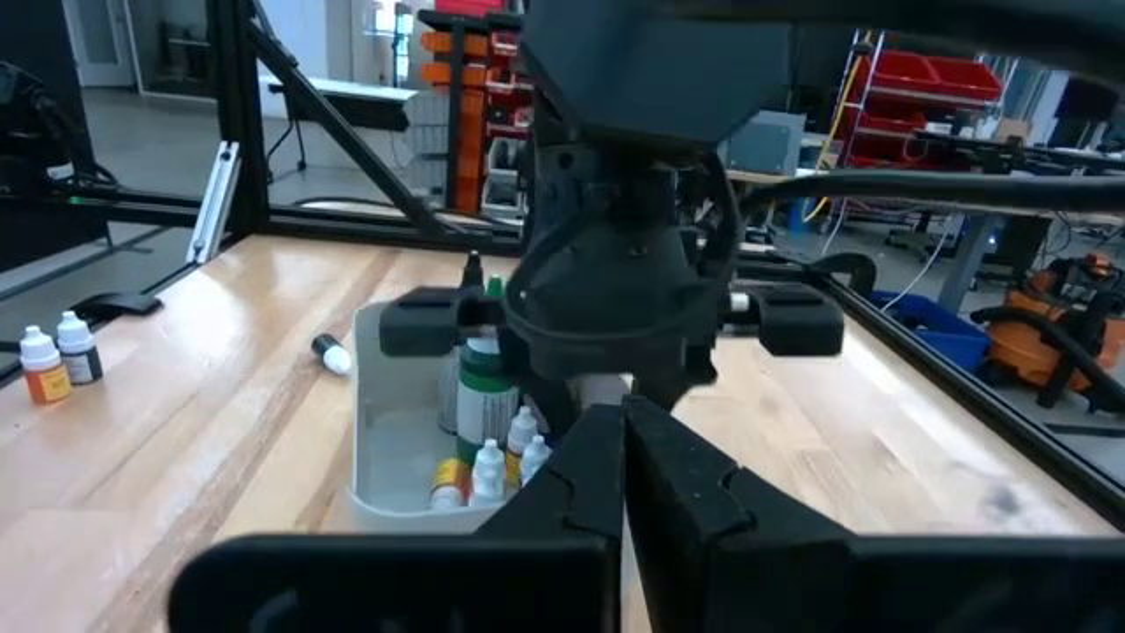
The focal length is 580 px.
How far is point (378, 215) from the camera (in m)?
0.744
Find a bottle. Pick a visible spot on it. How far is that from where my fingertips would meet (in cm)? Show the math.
Where the fingertips would meet: pixel (621, 413), depth ~ 10.9 cm
Bottle: pixel (76, 340), depth ~ 36.8 cm
Forward = object depth - fingertip depth = 36.8 - 10.9 = 25.9 cm
Right of the fingertips ~ -32.6 cm
Down from the fingertips ~ -0.3 cm
Total distance = sqrt(forward**2 + right**2 + down**2) = sqrt(25.9**2 + (-32.6)**2 + (-0.3)**2) = 41.6 cm
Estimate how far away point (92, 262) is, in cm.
220.2
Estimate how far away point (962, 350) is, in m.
2.227
